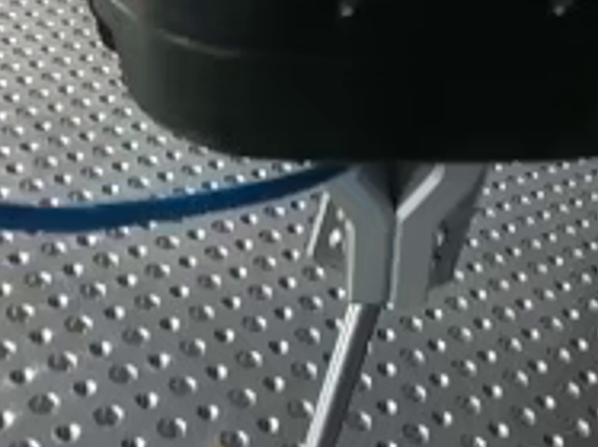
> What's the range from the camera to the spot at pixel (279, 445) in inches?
It's about 12.2 in away.
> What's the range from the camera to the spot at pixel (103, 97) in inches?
It's about 19.0 in away.
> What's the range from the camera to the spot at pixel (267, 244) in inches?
It's about 15.8 in away.
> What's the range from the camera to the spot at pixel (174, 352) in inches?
It's about 13.1 in away.
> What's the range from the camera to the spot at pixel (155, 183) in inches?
It's about 16.6 in away.
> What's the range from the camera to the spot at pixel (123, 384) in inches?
It's about 12.4 in away.
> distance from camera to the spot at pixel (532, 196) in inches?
Its depth is about 19.2 in.
